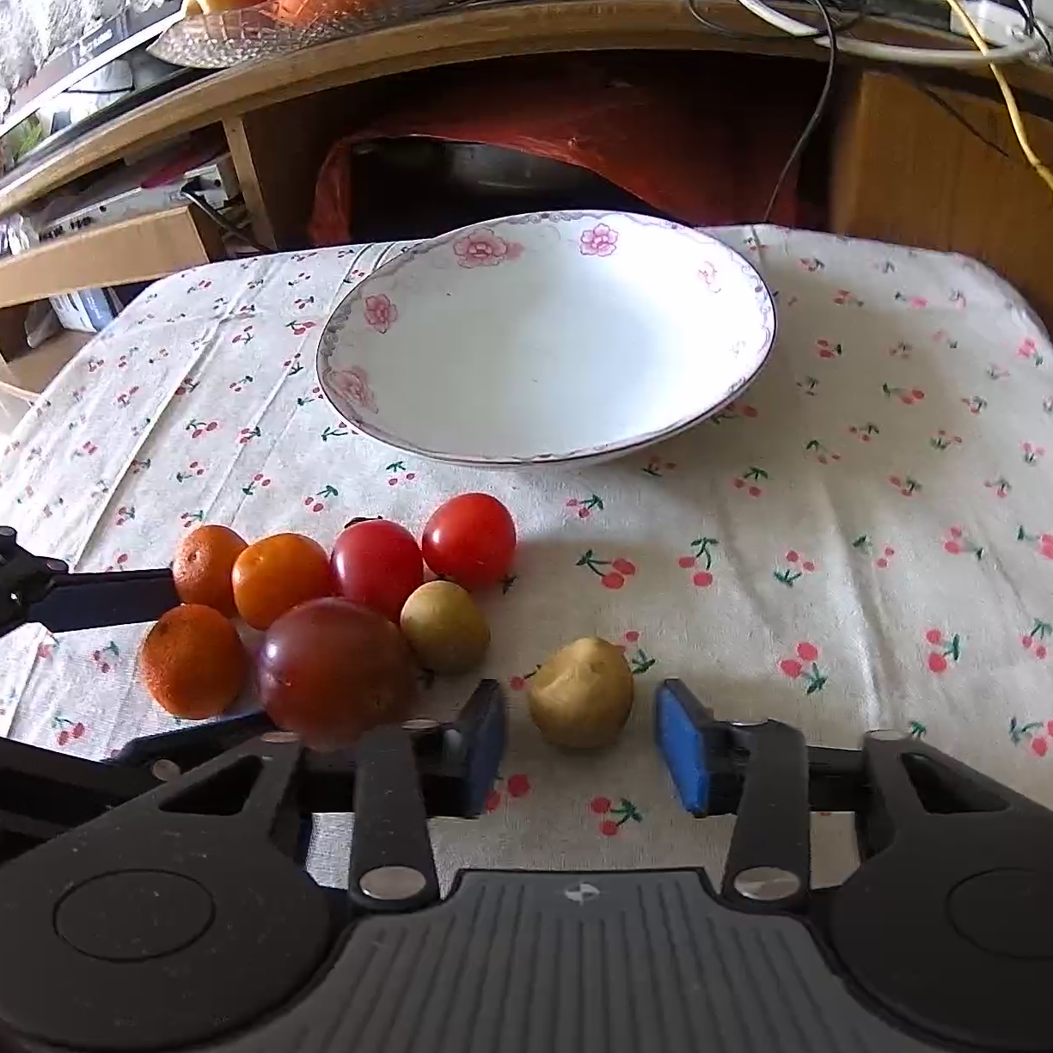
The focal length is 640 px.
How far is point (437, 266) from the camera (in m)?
0.286
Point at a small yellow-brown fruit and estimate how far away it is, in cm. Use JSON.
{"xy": [580, 693], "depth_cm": 15.2}
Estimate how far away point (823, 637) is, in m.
0.178
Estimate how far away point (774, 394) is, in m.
0.245
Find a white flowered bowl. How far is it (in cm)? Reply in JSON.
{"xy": [548, 336], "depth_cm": 27.1}
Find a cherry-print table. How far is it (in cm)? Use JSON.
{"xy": [884, 538], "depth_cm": 19.7}
